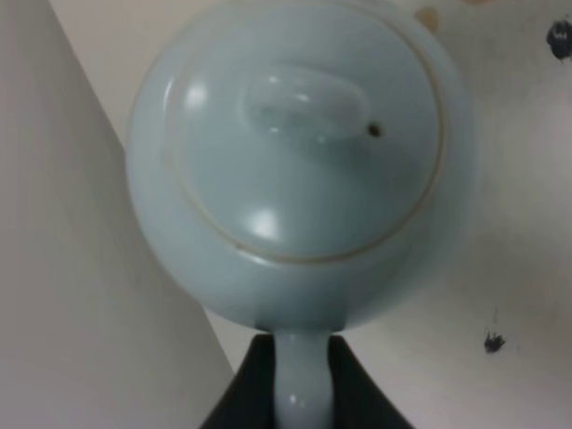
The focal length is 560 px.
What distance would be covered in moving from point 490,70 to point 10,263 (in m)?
0.32

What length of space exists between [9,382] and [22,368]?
0.01 m

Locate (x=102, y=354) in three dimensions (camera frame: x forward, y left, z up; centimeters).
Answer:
(38.6, 12.5, -9.5)

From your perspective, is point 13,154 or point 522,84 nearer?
point 522,84

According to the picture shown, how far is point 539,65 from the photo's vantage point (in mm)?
171

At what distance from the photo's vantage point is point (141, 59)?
310mm

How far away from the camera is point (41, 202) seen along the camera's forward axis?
0.38m

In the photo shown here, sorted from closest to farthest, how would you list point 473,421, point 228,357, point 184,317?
1. point 473,421
2. point 228,357
3. point 184,317

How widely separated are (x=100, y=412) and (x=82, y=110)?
210 millimetres

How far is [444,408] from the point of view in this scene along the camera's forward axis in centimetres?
25.4

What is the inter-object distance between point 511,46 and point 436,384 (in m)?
0.15

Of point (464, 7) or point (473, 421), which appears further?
point (473, 421)

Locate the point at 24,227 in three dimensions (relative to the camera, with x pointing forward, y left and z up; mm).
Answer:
(377, 173, -9)

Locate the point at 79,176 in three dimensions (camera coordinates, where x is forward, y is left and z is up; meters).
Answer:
(0.397, 0.145, 0.026)

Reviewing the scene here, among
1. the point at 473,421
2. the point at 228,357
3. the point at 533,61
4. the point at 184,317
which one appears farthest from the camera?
the point at 184,317

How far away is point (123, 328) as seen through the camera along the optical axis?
39.5cm

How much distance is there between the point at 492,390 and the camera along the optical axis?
9.11 inches

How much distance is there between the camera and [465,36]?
0.602 feet

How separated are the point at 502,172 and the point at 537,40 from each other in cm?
4.4

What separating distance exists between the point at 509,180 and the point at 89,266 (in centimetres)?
29.2

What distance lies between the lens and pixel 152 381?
400mm

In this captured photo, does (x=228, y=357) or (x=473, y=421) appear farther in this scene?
(x=228, y=357)

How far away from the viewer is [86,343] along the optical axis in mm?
382
